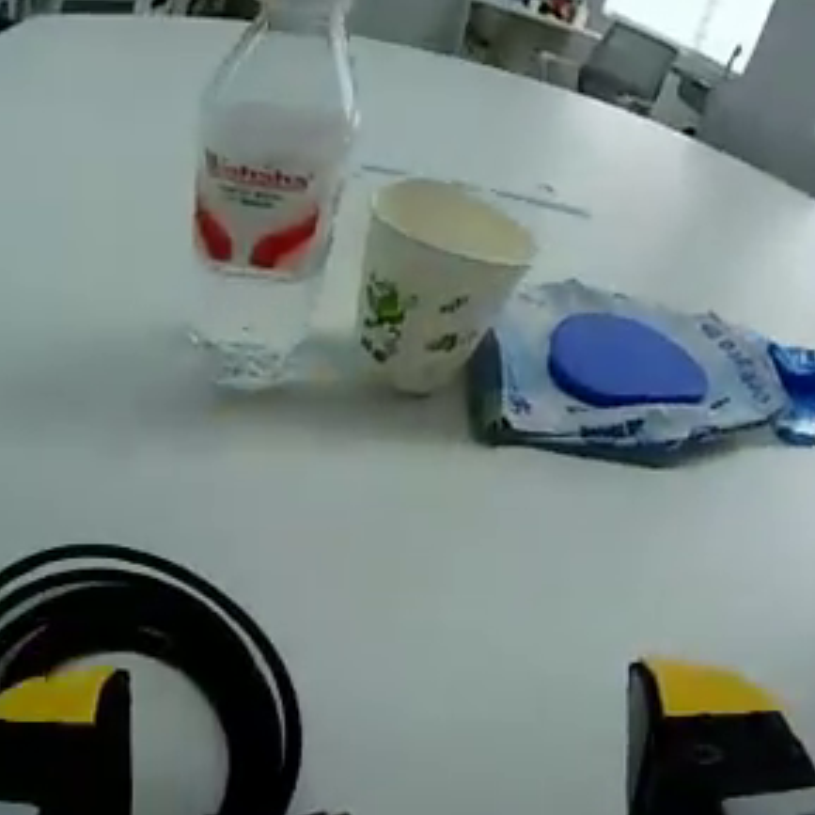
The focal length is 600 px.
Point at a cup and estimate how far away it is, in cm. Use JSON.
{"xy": [435, 283], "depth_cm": 22.5}
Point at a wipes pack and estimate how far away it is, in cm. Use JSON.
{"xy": [630, 373], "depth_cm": 30.6}
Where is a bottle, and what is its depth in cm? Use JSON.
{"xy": [274, 164], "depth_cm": 17.8}
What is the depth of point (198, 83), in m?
0.533
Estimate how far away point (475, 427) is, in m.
0.271
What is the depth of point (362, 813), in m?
0.146
